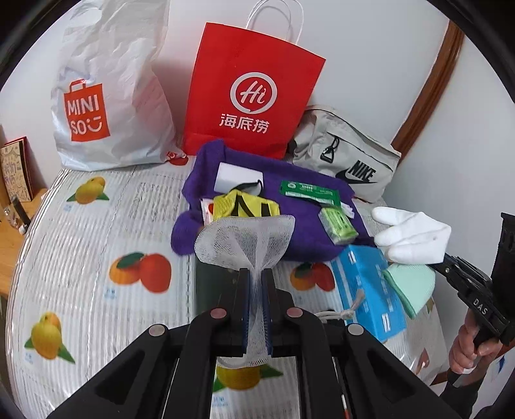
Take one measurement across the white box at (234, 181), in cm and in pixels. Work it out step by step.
Real size ≈ 7.5 cm
Edge pixels: (216, 177), (261, 187)
Size in pixels = √((261 - 216)² + (187 - 177)²) = 46 px
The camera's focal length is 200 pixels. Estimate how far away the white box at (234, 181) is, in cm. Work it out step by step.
Distance = focal length × real size / size in pixels = 200 × 7.5 / 46 = 32.6 cm
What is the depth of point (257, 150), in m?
0.400
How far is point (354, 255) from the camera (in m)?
0.264
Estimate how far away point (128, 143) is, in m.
0.248
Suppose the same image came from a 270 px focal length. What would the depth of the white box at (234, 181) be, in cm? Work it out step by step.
Distance = focal length × real size / size in pixels = 270 × 7.5 / 46 = 44.0 cm
